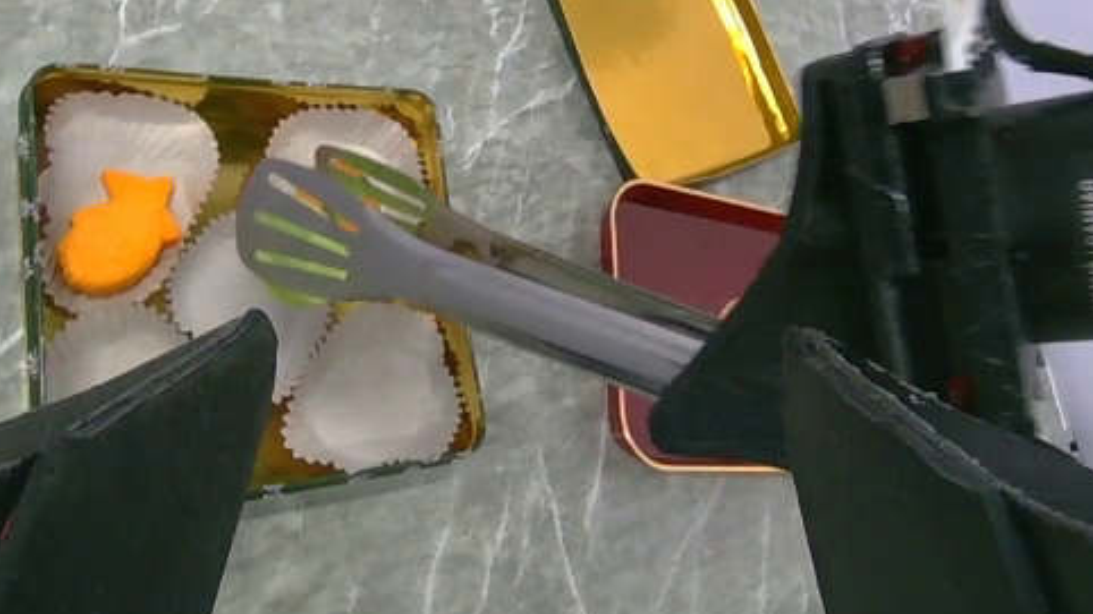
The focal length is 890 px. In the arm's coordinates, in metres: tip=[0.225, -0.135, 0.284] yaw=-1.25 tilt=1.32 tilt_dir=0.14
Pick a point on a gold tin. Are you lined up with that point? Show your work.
Gold tin: pixel (223, 94)
Going straight down, the gripper lands at: (169, 485)
Offset right in the image: about -0.013 m (as if seen from straight overhead; perspective puts the point's pixel right of the landing spot)
Offset up in the image: about 0.159 m
Image right, in the arm's axes = (cos(yaw), sin(yaw)) = (cos(-1.25), sin(-1.25)) = (0.315, -0.949)
Image up, in the arm's axes = (-sin(yaw), cos(yaw)) = (0.949, 0.315)
Move = offset right * image right + offset up * image up = -0.013 * (0.315, -0.949) + 0.159 * (0.949, 0.315) = (0.147, 0.062) m
Target = tip + move = (0.225, -0.135) + (0.147, 0.062) = (0.372, -0.073) m
Distance to move = sqrt(0.147^2 + 0.062^2) = 0.160 m
Lined up (within 0.02 m)? 0.160 >= 0.02, so no
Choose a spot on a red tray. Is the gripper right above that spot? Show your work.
Red tray: pixel (681, 232)
Going straight down, the gripper lands at: (169, 485)
Offset right in the image: about 0.271 m
Offset up in the image: about 0.171 m
Image right, in the arm's axes = (cos(yaw), sin(yaw)) = (cos(-1.25), sin(-1.25)) = (0.315, -0.949)
Image up, in the arm's axes = (-sin(yaw), cos(yaw)) = (0.949, 0.315)
Move = offset right * image right + offset up * image up = 0.271 * (0.315, -0.949) + 0.171 * (0.949, 0.315) = (0.248, -0.203) m
Target = tip + move = (0.225, -0.135) + (0.248, -0.203) = (0.473, -0.338) m
Distance to move = sqrt(0.248^2 + (-0.203)^2) = 0.320 m
Lined up (within 0.02 m)? 0.320 >= 0.02, so no
